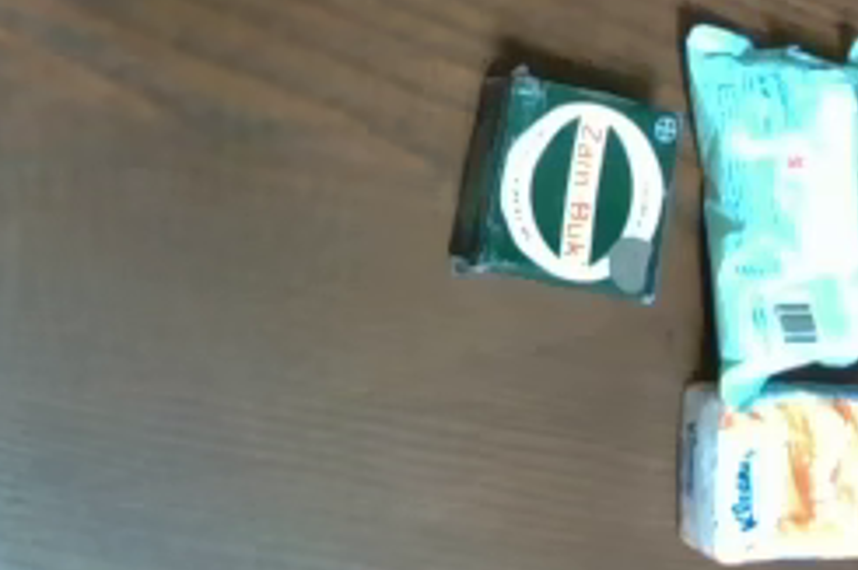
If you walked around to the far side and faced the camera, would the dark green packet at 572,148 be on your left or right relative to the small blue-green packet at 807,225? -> right
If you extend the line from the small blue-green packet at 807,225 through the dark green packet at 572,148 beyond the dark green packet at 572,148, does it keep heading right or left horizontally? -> left
